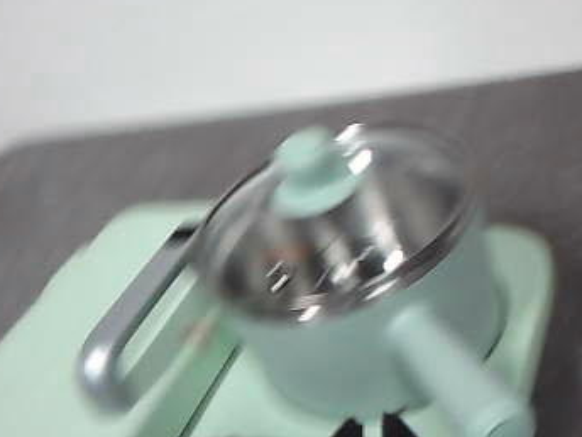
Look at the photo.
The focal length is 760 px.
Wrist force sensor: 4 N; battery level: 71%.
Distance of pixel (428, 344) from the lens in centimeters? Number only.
34.0
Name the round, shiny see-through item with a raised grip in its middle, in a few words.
A glass pot lid
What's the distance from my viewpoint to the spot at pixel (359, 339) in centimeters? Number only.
36.2
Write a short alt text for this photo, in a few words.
Blurry mint-green saucepan with a lid
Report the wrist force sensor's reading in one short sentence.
The wrist force sensor reads 4 N.
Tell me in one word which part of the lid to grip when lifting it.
Knob
